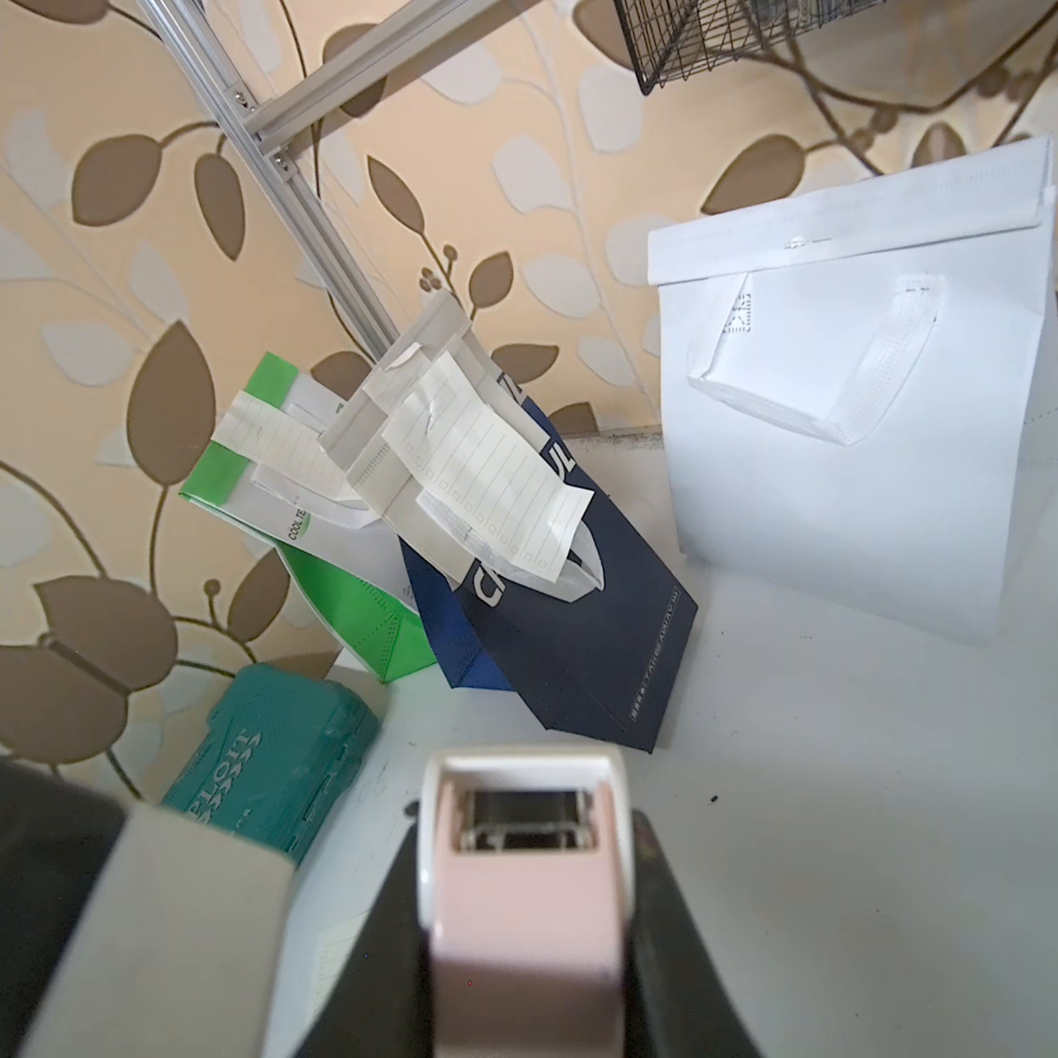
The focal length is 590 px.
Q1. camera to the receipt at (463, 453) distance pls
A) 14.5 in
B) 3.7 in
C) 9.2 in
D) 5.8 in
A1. A

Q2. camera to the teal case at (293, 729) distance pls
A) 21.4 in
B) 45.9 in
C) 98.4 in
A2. A

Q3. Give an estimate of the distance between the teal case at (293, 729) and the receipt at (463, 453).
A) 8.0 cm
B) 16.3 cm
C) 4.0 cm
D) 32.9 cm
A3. D

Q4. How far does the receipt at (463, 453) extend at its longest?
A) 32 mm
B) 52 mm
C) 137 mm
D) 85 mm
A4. C

